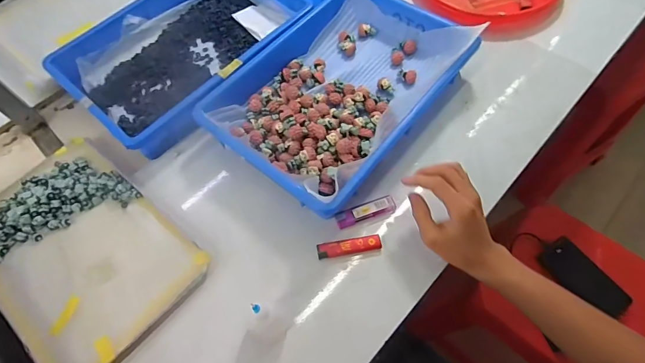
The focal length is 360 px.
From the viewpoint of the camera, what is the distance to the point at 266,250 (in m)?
0.454

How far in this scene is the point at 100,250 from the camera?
0.454 metres

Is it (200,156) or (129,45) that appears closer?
(200,156)

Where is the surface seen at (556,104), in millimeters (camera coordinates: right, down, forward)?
(355, -116, 559)

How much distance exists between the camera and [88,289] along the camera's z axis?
1.392ft

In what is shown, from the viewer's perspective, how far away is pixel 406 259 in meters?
0.435

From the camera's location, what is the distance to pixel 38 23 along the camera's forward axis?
2.145 feet

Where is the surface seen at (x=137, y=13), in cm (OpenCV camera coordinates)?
(-31.2, -28.4, 61.0)

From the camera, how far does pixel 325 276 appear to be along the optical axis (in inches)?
17.27

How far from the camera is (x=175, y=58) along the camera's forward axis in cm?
61.4

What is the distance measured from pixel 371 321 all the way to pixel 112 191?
1.242 feet

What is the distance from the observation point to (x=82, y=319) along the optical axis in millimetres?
403

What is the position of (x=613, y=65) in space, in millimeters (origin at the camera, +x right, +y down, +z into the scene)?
(793, -316, 1012)

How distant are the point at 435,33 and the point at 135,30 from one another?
1.627 feet

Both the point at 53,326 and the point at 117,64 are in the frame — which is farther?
the point at 117,64

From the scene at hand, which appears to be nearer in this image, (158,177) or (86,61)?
(158,177)

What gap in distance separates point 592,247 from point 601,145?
0.761 metres

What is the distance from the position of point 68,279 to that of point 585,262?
866 mm

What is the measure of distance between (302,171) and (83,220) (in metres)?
0.303

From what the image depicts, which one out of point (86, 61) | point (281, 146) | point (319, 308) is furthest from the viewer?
point (86, 61)

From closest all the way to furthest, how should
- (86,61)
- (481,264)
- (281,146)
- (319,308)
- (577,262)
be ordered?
(481,264), (319,308), (281,146), (86,61), (577,262)

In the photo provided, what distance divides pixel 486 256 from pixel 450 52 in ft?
1.081

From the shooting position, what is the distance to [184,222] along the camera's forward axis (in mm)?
471
